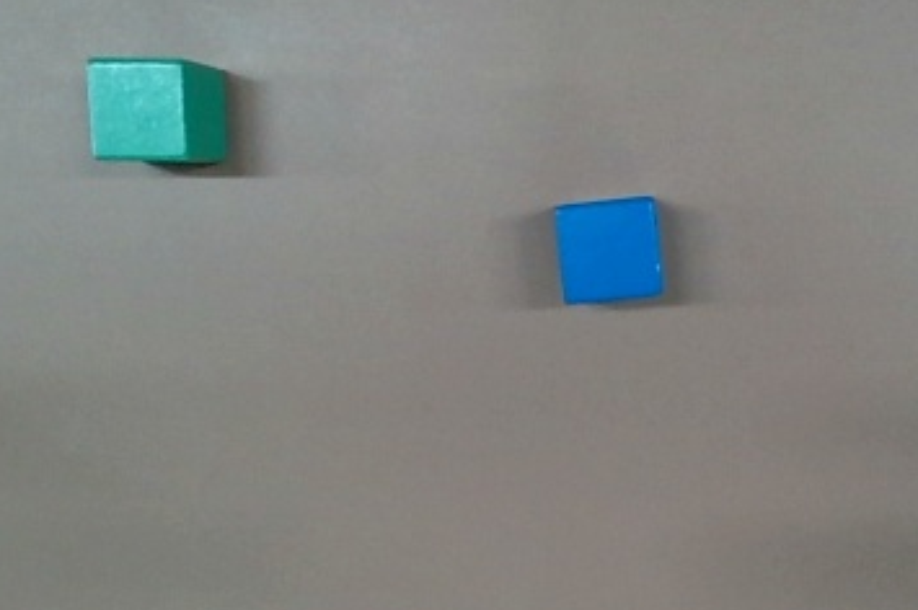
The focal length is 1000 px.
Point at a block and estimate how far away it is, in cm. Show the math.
Location: (159, 107)
Endpoints: (157, 60), (157, 164)
Apparent size = 164 - 60 = 104 px
Real size: about 5.1 cm
Distance from the camera = focal length * real size / apparent size = 1000 * 5.1 / 104 = 49.0 cm
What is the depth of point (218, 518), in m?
0.585
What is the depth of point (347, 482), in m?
0.578
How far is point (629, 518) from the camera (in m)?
0.576
